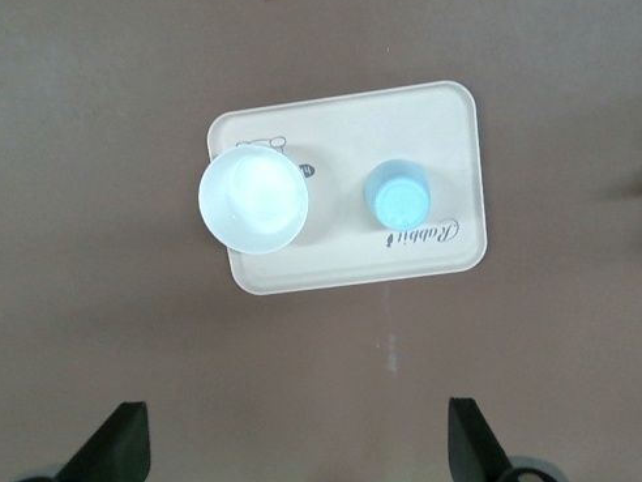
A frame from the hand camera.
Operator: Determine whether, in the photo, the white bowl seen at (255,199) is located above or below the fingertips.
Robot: In the photo, the white bowl seen at (255,199) is above the fingertips.
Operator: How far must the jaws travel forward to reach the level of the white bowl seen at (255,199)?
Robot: 16.7 inches from the fingertips.
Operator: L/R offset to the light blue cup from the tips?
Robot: Approximately 2.9 inches right.
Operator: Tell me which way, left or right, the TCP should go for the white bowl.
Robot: Left for the white bowl.
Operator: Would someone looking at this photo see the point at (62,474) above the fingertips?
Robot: No.
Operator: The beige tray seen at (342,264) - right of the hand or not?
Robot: yes
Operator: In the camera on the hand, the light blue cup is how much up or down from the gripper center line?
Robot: Jog 2.2 inches up.
